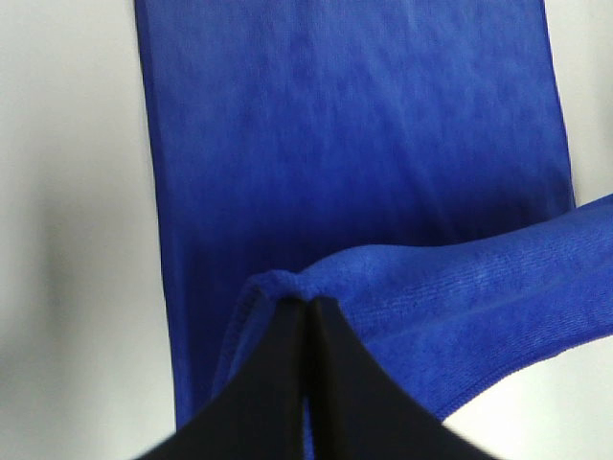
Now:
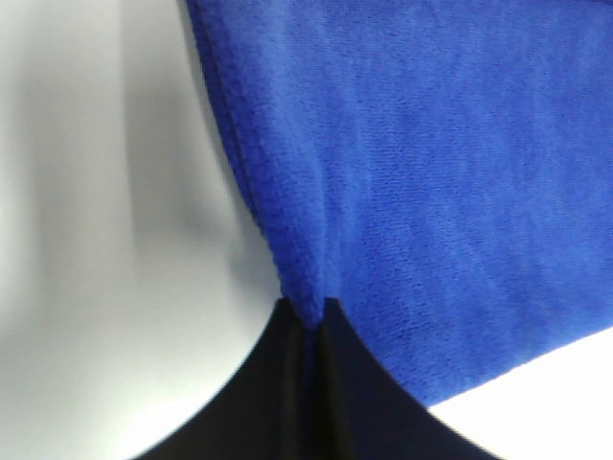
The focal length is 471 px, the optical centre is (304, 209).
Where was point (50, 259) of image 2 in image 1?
[111, 284]
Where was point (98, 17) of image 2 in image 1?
[141, 146]
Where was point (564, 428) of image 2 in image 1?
[472, 421]
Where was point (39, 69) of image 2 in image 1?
[109, 176]
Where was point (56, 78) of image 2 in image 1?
[118, 180]
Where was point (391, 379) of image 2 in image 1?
on the gripper
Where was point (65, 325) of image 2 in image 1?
[119, 325]
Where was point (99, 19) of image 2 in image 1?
[142, 147]
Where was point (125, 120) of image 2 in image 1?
[156, 202]
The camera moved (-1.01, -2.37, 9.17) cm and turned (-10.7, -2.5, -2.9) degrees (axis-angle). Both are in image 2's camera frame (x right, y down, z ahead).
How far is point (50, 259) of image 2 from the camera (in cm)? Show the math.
In image 1: (111, 284)
Lens distortion: small
Without the rotation = (111, 284) rotated by (10.7, 2.5, 2.9) degrees = (135, 186)
Disparity in x = 135 - 50 = 85 px
Pixels from centre = 135 - 304 = -169 px
Depth = (focal length · move right - pixels from centre · move ahead) / disparity = (471 · (-1.01) - (-169) · 9.17) / 85 = (-475.71 - (-1549.73)) / 85 = 1074.02 / 85 = 12.6 cm
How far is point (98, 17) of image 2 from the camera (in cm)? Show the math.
In image 1: (141, 146)
Lens distortion: small
Without the rotation = (141, 146) rotated by (10.7, 2.5, 2.9) degrees = (163, 47)
Disparity in x = 163 - 98 = 65 px
Pixels from centre = 163 - 304 = -141 px
Depth = (focal length · move right - pixels from centre · move ahead) / disparity = (471 · (-1.01) - (-141) · 9.17) / 65 = (-475.71 - (-1292.97)) / 65 = 817.26 / 65 = 12.6 cm
